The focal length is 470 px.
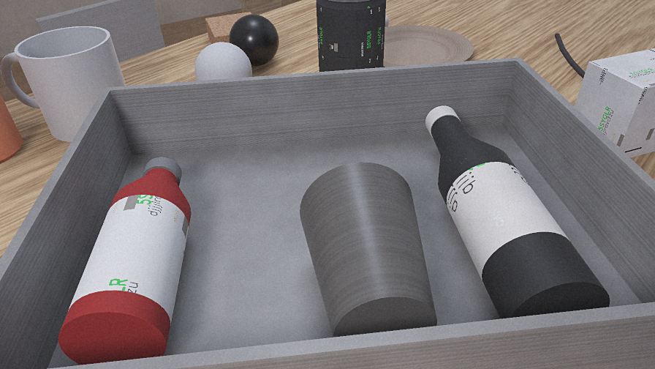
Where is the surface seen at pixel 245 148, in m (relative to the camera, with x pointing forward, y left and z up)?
(0.482, 0.084, 0.037)

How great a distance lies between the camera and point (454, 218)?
1.151 feet

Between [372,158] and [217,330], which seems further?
[372,158]

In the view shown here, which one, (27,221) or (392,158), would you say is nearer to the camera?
(27,221)

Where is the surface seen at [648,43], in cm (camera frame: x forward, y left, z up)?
(67.3, -45.7, 20.1)

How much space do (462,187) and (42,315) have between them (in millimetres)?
290

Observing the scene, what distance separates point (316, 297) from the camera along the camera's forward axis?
328 millimetres

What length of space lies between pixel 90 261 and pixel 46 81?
262 mm

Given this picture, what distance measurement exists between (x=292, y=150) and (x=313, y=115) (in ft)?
0.136

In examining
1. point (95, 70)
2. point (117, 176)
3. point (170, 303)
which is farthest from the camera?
point (95, 70)

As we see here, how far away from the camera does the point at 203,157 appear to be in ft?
1.548

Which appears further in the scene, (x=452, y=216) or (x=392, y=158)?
(x=392, y=158)

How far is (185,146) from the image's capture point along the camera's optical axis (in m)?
0.478

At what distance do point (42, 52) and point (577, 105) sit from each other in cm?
56.5

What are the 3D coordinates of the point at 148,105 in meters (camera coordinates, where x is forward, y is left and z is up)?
(0.447, 0.170, 0.074)

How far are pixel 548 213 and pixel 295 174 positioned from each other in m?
0.222

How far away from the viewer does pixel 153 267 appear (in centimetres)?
28.9

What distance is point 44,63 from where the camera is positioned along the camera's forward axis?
1.487 ft

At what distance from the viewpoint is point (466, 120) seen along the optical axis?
1.623ft

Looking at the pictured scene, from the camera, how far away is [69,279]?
0.329 metres

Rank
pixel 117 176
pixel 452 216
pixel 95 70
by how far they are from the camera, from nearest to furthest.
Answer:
pixel 452 216 → pixel 117 176 → pixel 95 70

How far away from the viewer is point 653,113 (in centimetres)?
42.5

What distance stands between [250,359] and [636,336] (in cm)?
18.9
